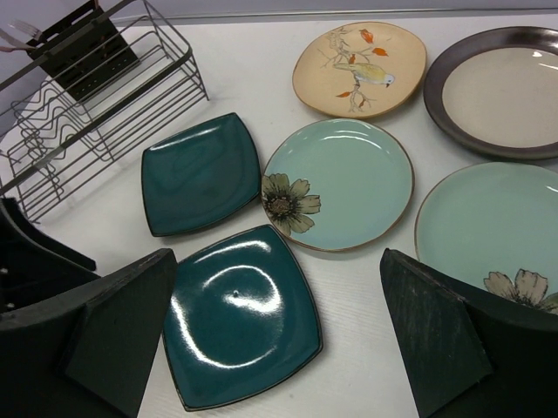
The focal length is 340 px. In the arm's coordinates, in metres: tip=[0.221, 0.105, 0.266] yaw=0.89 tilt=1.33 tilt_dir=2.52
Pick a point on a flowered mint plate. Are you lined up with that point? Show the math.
Flowered mint plate: pixel (486, 225)
Spot straight below the gripper: (338, 332)
Error right in the picture ~ 0.176 m
Error up in the picture ~ 0.107 m
Picture right, in the arm's axes = (cos(yaw), sin(yaw)) = (cos(0.89), sin(0.89)) = (0.629, 0.777)
Picture up, in the arm's axes = (-sin(yaw), cos(yaw)) = (-0.777, 0.629)
Move = error right * picture right + error up * picture up = 0.176 * (0.629, 0.777) + 0.107 * (-0.777, 0.629) = (0.028, 0.204) m
Goal = tip + move = (0.221, 0.105) + (0.028, 0.204) = (0.249, 0.309) m
Length of the move = sqrt(0.028**2 + 0.204**2) = 0.206 m
Lined up (within 0.02 m)? 0.206 >= 0.02, so no
